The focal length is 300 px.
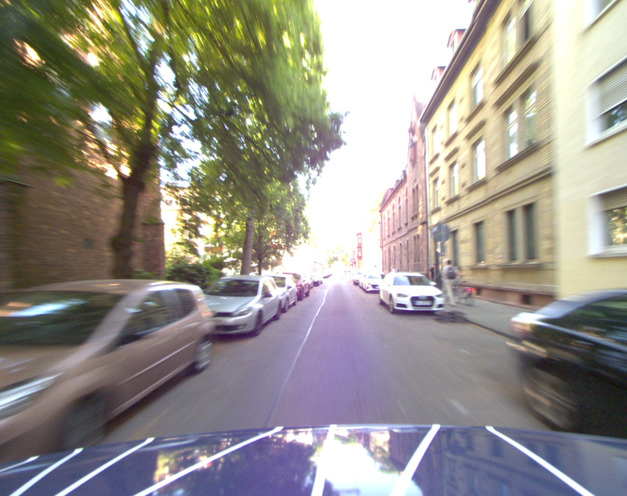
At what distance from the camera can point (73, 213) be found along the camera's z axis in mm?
16550

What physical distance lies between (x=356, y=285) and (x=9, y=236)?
25155 millimetres

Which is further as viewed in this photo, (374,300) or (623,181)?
(374,300)

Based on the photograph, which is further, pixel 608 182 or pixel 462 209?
pixel 462 209

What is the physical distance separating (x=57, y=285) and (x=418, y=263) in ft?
69.8

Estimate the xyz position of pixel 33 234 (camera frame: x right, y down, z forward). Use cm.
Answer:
(-1222, -50, 1443)

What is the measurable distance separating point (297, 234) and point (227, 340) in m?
16.6

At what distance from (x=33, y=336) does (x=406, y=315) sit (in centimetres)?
986

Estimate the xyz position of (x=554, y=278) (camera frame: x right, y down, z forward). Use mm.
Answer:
(6897, 862, 8157)

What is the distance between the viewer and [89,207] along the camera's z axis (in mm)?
17646

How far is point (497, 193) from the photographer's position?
11.3 m

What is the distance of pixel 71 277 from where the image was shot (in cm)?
1613

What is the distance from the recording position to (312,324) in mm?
9658

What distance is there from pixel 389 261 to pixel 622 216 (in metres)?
30.5

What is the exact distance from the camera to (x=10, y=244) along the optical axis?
40.1ft

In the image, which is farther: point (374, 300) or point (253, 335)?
point (374, 300)

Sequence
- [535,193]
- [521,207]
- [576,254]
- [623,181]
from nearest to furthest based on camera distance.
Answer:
[623,181]
[576,254]
[535,193]
[521,207]

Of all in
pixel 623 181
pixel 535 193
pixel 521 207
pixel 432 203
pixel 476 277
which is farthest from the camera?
pixel 432 203

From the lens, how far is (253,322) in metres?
7.27

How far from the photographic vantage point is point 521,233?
32.0 ft

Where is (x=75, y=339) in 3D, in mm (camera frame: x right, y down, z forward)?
(-2548, 1004, 3413)

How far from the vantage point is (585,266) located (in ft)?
23.3

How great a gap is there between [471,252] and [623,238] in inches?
294
